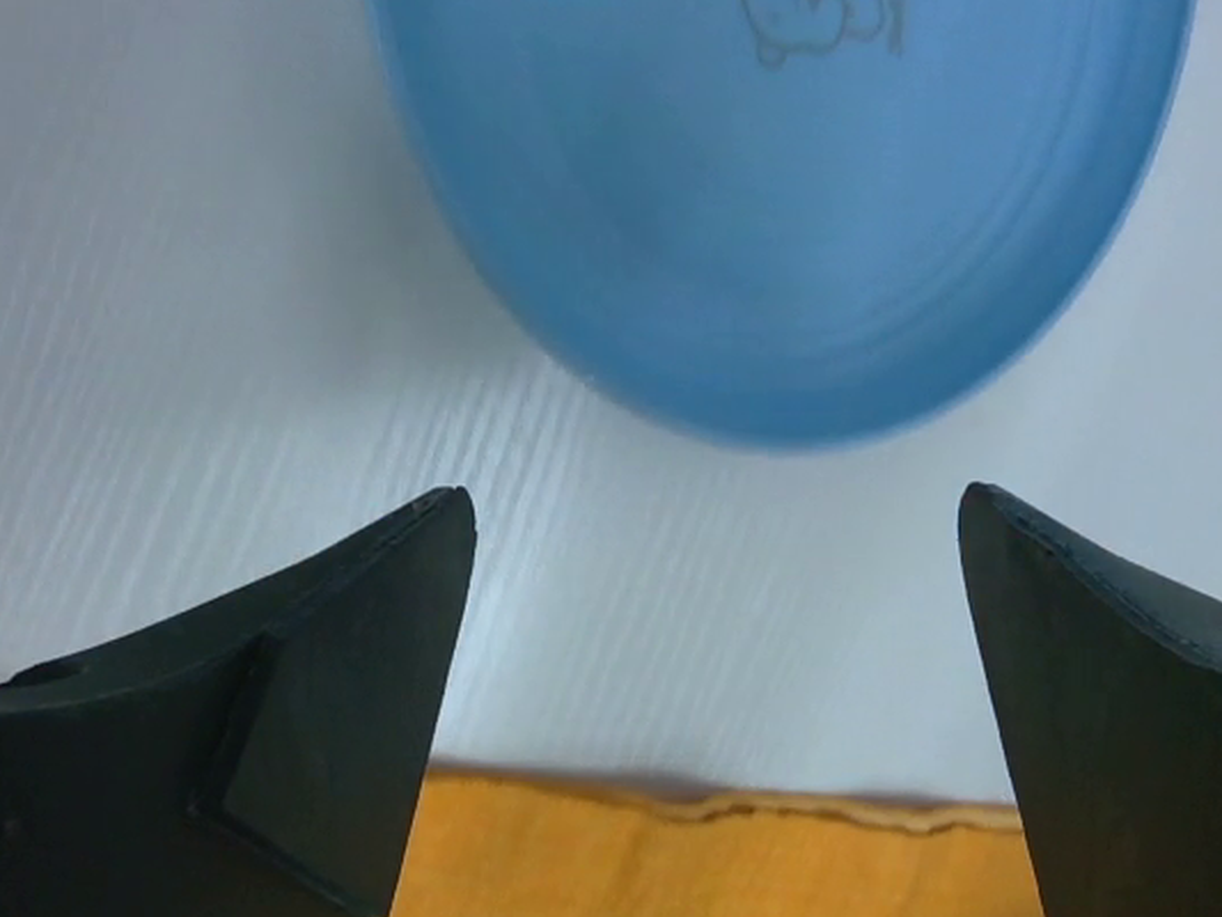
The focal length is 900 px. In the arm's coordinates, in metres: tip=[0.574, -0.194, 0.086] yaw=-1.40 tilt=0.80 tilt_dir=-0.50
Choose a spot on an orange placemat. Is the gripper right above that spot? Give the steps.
Orange placemat: at (514, 860)
Spot straight below the gripper: (568, 420)
Gap right in the image ≈ -0.018 m
Gap up in the image ≈ -0.113 m
Image right, in the arm's axes = (cos(yaw), sin(yaw)) = (cos(-1.40), sin(-1.40)) = (0.170, -0.985)
Image up, in the arm's axes = (-sin(yaw), cos(yaw)) = (0.985, 0.170)
Move = gap right × image right + gap up × image up = -0.018 × (0.170, -0.985) + (-0.113) × (0.985, 0.170) = (-0.114, -0.001) m
New position = tip + move = (0.574, -0.194) + (-0.114, -0.001) = (0.460, -0.195) m
Length of the move = √((-0.114)² + (-0.001)²) = 0.114 m
Lined up (within 0.02 m)? 0.114 ≥ 0.02, so no
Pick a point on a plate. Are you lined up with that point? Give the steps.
Plate: at (782, 122)
Spot straight below the gripper: (568, 420)
Gap right in the image ≈ 0.052 m
Gap up in the image ≈ 0.063 m
Image right, in the arm's axes = (cos(yaw), sin(yaw)) = (cos(-1.40), sin(-1.40)) = (0.170, -0.985)
Image up, in the arm's axes = (-sin(yaw), cos(yaw)) = (0.985, 0.170)
Move = gap right × image right + gap up × image up = 0.052 × (0.170, -0.985) + 0.063 × (0.985, 0.170) = (0.071, -0.041) m
New position = tip + move = (0.574, -0.194) + (0.071, -0.041) = (0.645, -0.235) m
Length of the move = √(0.071² + (-0.041)²) = 0.082 m
Lined up (within 0.02 m)? 0.082 ≥ 0.02, so no
